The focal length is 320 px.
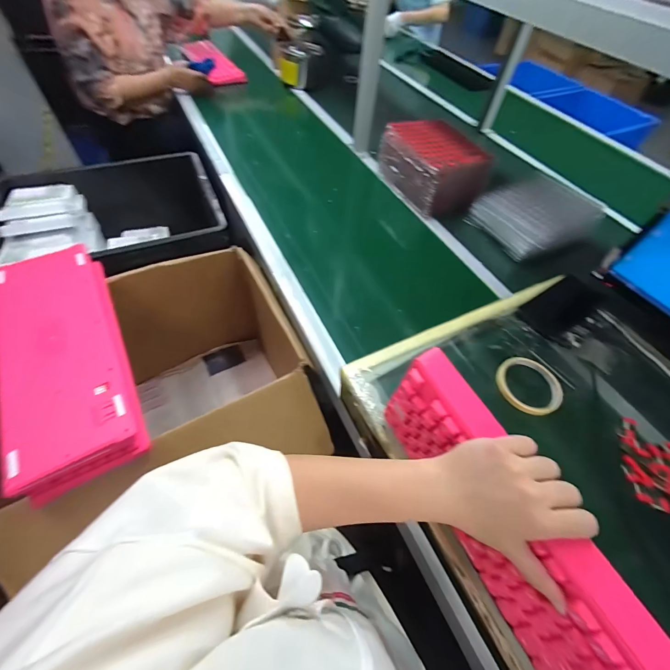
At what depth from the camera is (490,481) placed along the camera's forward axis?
0.248 m

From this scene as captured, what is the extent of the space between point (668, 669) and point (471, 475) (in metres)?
0.156

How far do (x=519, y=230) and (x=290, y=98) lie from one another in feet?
3.907

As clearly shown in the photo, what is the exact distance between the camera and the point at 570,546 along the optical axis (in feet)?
0.788

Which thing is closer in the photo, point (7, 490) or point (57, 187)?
point (7, 490)

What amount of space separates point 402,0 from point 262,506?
2.599 m

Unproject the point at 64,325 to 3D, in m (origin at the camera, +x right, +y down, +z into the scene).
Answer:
(-0.433, -0.015, 0.508)

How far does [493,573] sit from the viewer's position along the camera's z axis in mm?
307

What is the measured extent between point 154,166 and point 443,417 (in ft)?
4.058

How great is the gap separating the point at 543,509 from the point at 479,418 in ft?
0.263

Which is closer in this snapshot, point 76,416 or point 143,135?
point 76,416

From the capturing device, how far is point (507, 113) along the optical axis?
161.4cm

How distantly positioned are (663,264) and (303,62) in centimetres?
136.1

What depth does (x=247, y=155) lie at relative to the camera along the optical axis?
2335 mm

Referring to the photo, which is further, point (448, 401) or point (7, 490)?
point (7, 490)

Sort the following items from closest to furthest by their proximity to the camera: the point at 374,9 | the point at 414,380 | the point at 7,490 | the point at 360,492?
the point at 360,492, the point at 414,380, the point at 7,490, the point at 374,9

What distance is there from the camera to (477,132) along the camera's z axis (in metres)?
1.224

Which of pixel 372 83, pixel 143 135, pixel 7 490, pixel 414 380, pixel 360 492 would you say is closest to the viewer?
pixel 360 492

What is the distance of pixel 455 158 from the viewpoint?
0.810 m

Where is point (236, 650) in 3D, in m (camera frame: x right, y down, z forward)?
(-0.049, 0.157, 0.157)

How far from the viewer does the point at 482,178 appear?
828 mm

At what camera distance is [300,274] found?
2.377ft

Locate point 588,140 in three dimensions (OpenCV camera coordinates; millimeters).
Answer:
(1090, -835, 1362)
